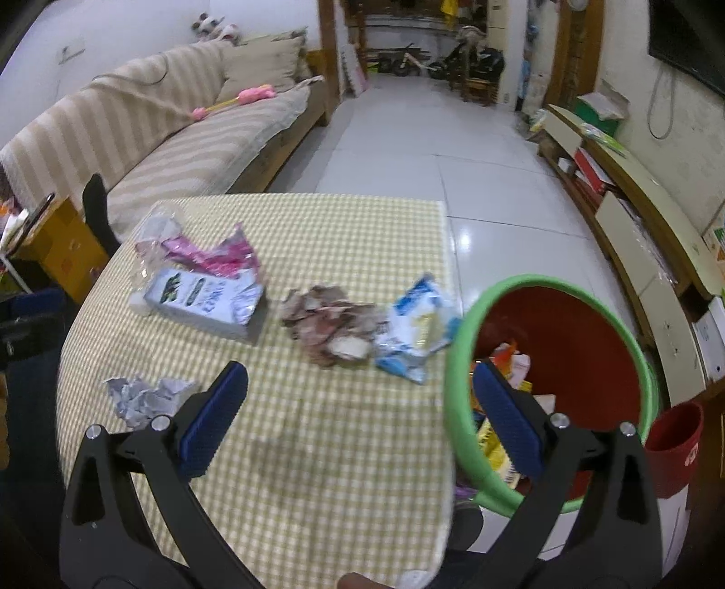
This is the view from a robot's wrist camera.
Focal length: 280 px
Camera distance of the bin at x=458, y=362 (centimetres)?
Its depth is about 20.0 centimetres.

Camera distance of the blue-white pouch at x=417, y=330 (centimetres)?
Its depth is about 22.3 centimetres.

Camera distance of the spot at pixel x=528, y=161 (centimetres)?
Its depth is about 144.1 centimetres.

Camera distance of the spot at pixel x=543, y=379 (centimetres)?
Its depth is about 33.1 centimetres.

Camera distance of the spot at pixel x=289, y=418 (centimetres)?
Its depth is about 20.7 centimetres.

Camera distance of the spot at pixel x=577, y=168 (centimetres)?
Its depth is about 107.1 centimetres.

